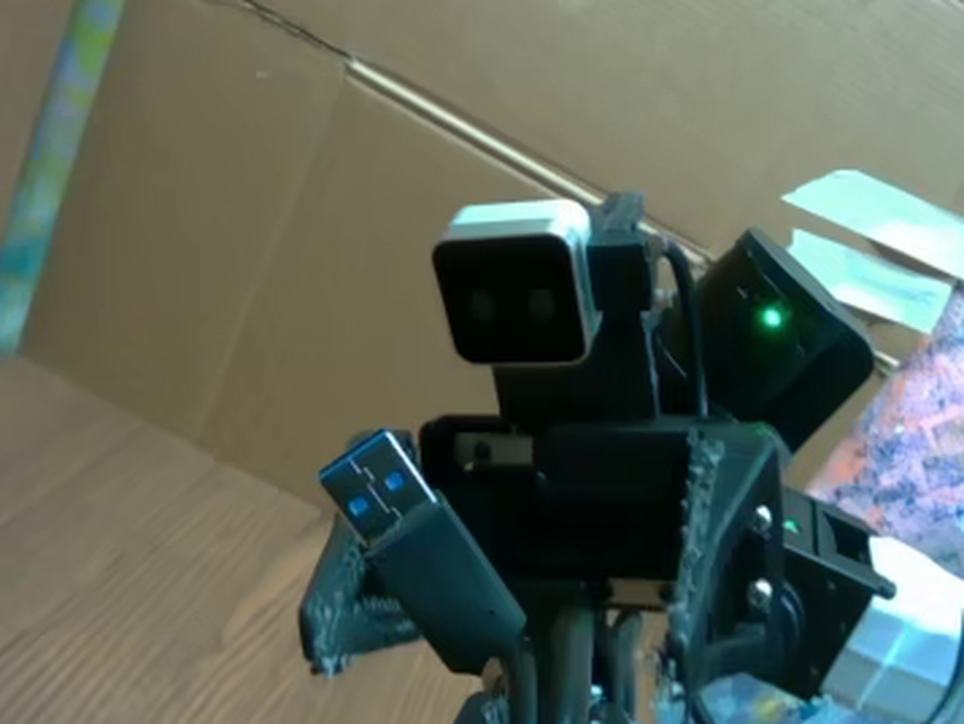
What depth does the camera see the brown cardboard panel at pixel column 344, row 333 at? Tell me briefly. Roughly 90.6 centimetres from the viewpoint.
